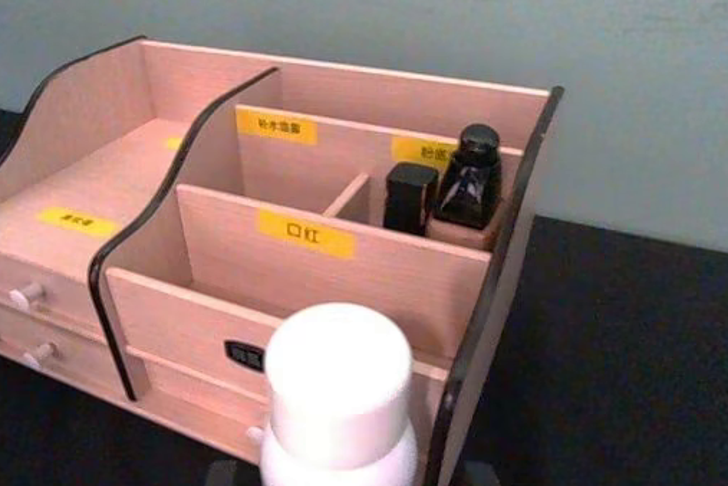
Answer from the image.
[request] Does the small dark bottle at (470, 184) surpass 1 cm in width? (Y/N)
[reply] Y
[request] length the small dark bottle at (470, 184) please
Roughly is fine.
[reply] 4 cm
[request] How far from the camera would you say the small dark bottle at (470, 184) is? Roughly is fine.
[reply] 24 cm
